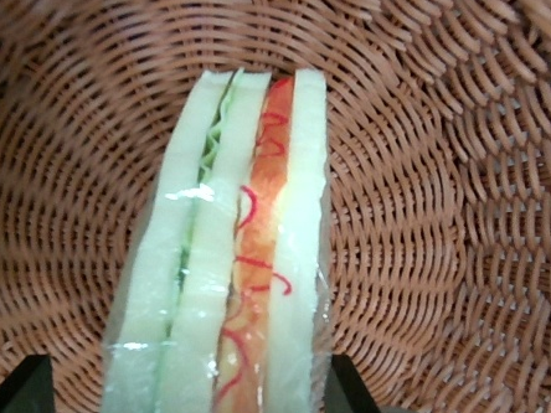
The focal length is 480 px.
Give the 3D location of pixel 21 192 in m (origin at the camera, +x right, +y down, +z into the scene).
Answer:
(-0.112, -0.006, 0.204)

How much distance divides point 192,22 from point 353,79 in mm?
70

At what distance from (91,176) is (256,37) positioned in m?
0.09

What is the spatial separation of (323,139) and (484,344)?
118mm

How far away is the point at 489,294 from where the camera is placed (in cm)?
21.3

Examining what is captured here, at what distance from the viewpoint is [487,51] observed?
0.18 metres

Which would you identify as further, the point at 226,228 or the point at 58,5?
the point at 58,5

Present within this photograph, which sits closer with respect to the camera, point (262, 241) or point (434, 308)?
point (262, 241)

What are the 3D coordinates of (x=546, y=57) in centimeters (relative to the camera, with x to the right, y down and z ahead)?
(9.3, -5.1, 17.4)

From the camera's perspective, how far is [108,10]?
185 millimetres

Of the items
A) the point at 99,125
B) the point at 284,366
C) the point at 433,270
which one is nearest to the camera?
the point at 284,366

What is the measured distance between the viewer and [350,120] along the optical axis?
212mm

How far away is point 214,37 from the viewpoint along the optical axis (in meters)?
0.20

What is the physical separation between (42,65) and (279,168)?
0.363 ft

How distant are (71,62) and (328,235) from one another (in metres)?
0.12

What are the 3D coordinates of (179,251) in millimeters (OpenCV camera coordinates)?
(-29, 13, 141)

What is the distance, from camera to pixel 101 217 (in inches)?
8.25

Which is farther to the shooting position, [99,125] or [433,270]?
[433,270]

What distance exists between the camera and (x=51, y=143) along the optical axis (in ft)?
0.66

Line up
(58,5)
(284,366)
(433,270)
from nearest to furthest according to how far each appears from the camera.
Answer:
(284,366) < (58,5) < (433,270)

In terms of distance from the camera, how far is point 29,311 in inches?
8.22

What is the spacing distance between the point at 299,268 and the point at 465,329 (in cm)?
11.5

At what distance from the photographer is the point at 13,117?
0.19m
